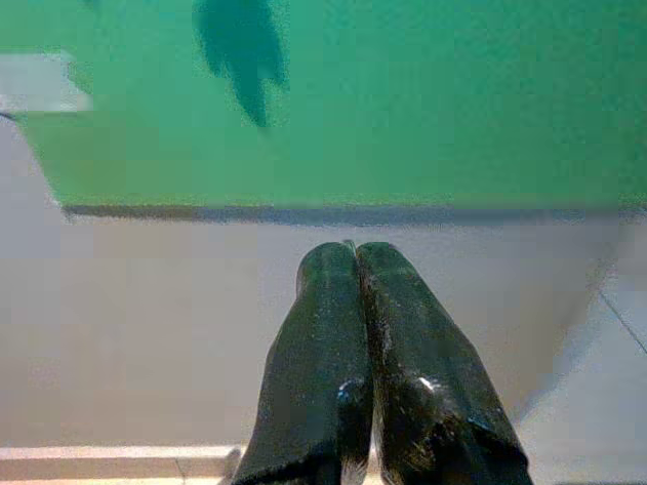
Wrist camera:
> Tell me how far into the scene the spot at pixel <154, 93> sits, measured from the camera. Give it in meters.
Approximately 0.300 meters
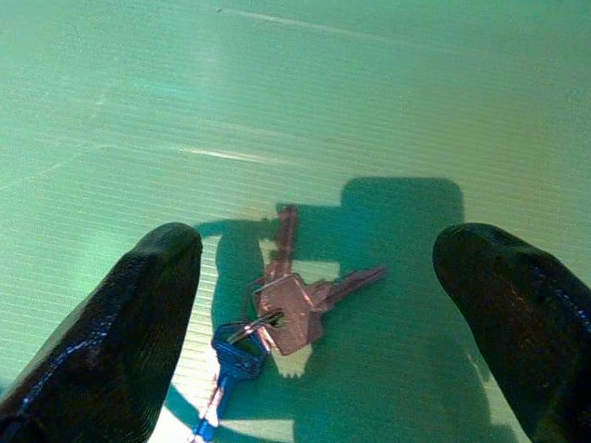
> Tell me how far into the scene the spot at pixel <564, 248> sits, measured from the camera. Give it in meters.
Approximately 0.130 meters
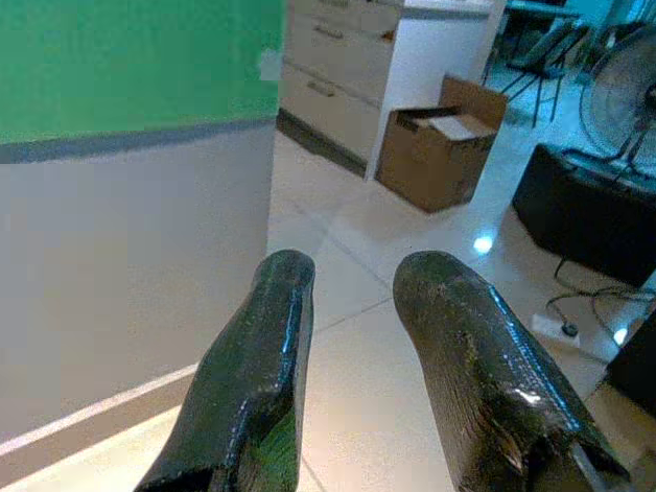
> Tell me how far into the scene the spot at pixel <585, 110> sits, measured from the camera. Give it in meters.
Approximately 1.372 meters
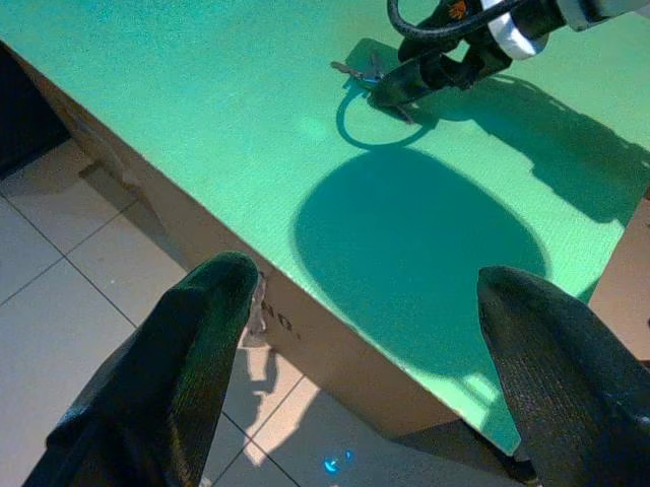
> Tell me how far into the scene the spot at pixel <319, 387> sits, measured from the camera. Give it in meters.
Approximately 0.717 meters
